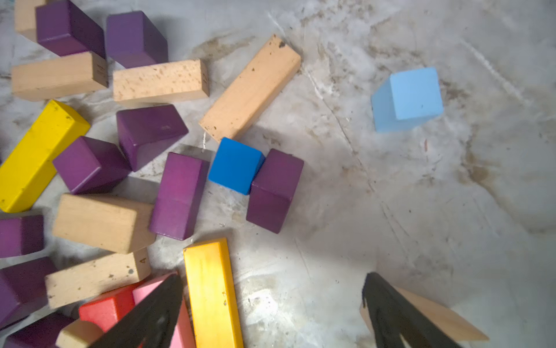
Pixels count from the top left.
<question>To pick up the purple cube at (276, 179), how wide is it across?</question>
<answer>about 2.8 cm</answer>
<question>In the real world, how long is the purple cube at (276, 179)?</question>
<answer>about 5.5 cm</answer>
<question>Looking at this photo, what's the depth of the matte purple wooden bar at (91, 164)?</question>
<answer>about 14.2 cm</answer>
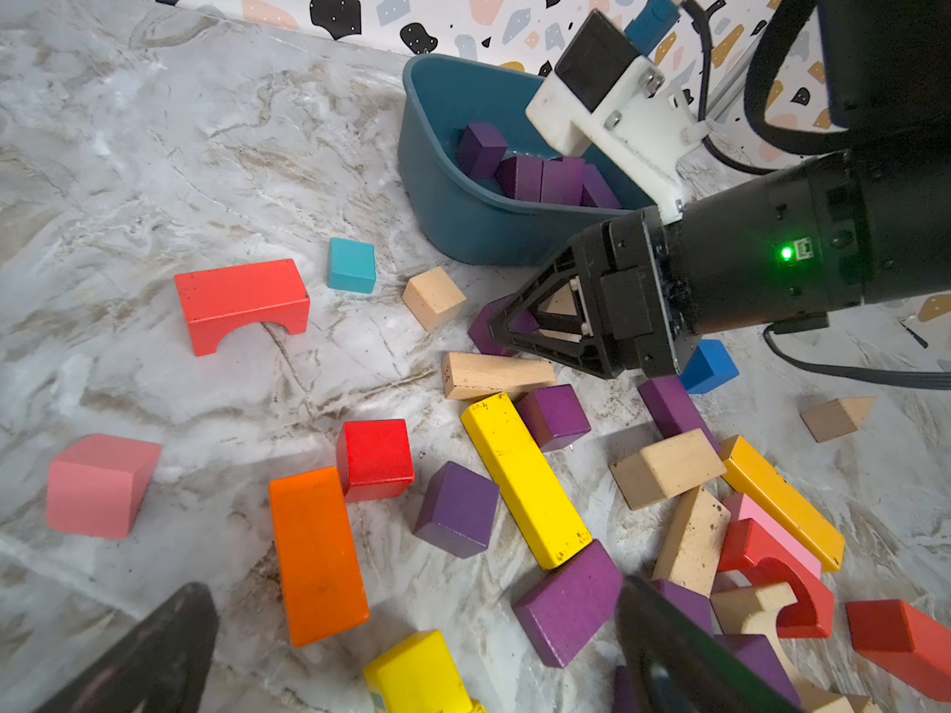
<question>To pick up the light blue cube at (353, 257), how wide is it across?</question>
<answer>about 2.7 cm</answer>
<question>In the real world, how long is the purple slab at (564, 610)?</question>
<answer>about 5.8 cm</answer>
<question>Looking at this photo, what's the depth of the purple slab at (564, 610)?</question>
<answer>about 19.1 cm</answer>
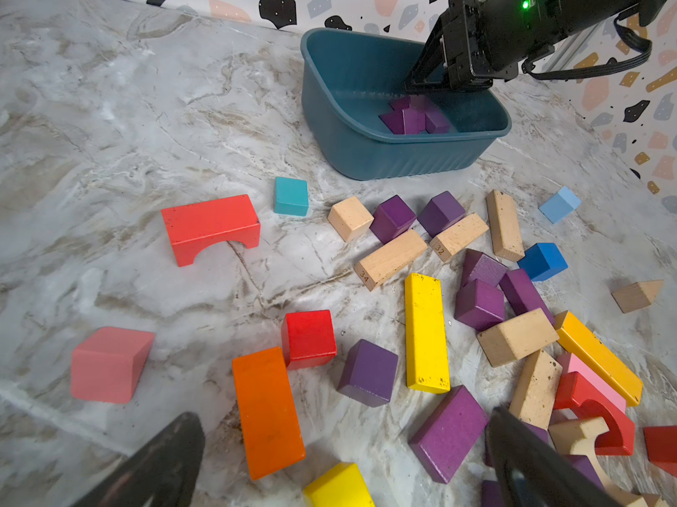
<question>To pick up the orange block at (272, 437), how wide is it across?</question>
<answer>about 2.8 cm</answer>
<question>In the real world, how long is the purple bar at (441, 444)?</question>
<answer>about 5.8 cm</answer>
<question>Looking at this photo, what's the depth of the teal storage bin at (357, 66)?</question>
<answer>about 34.1 cm</answer>
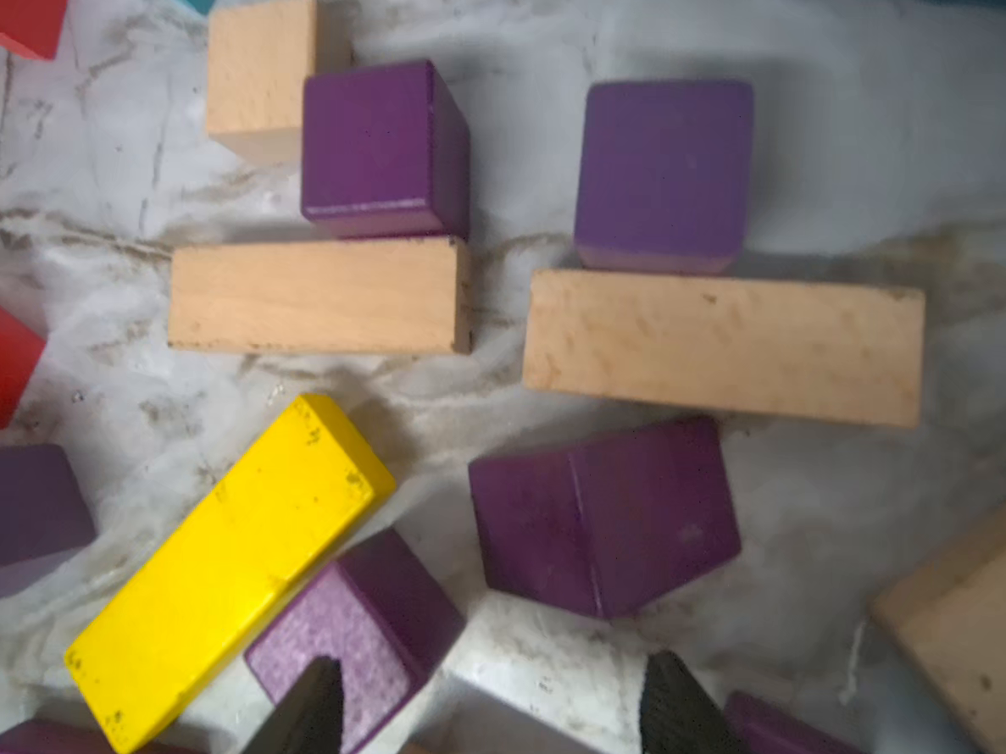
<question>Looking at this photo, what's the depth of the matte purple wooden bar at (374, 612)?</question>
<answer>about 11.2 cm</answer>
